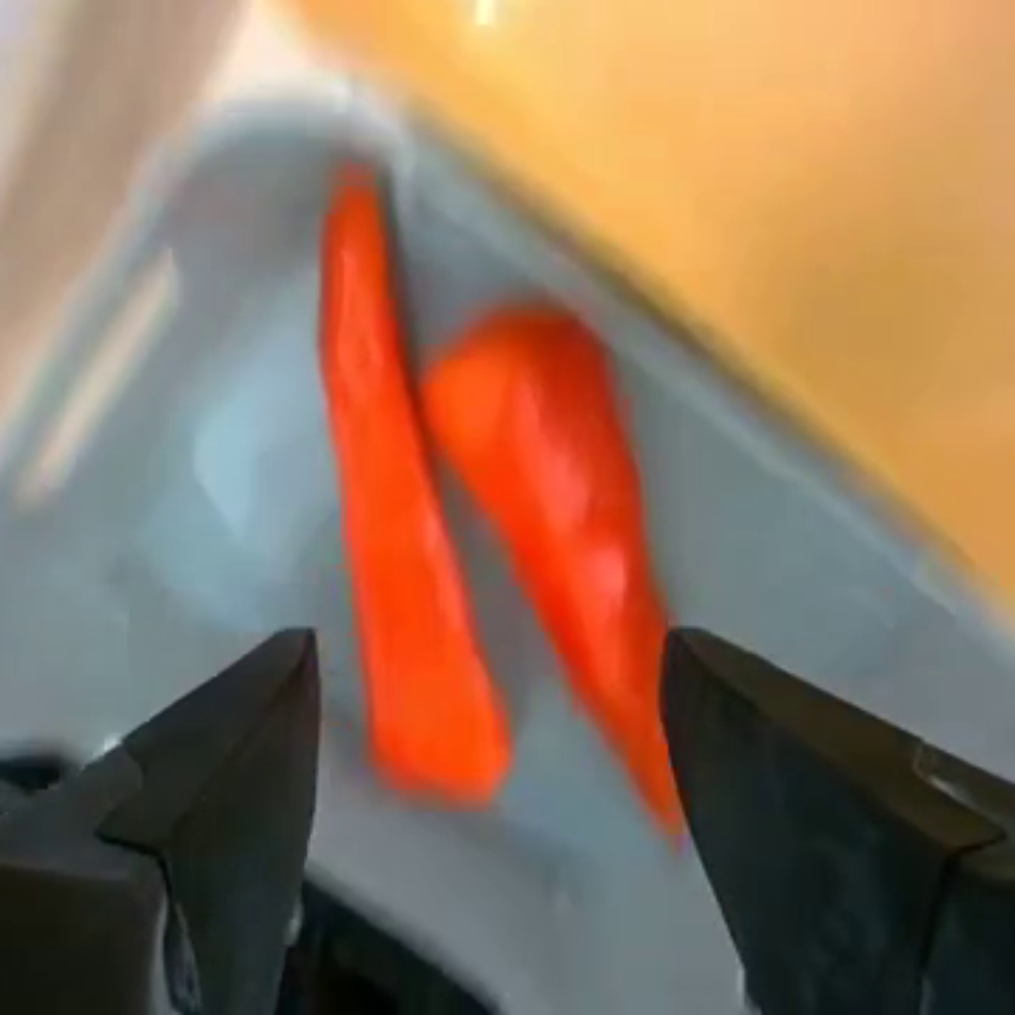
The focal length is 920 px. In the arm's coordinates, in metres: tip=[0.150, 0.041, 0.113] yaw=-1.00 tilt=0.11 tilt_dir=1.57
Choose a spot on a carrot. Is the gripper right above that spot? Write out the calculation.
Carrot: pixel (438, 709)
Going straight down, the gripper lands at: (495, 481)
Offset right in the image: about -0.013 m
Offset up in the image: about -0.058 m
Image right, in the arm's axes = (cos(yaw), sin(yaw)) = (cos(-1.00), sin(-1.00)) = (0.540, -0.841)
Image up, in the arm's axes = (-sin(yaw), cos(yaw)) = (0.841, 0.540)
Move = offset right * image right + offset up * image up = -0.013 * (0.540, -0.841) + (-0.058) * (0.841, 0.540) = (-0.056, -0.020) m
Goal = tip + move = (0.150, 0.041) + (-0.056, -0.020) = (0.094, 0.021) m
Length of the move = sqrt((-0.056)^2 + (-0.020)^2) = 0.059 m
Lined up (within 0.02 m)? 0.059 >= 0.02, so no
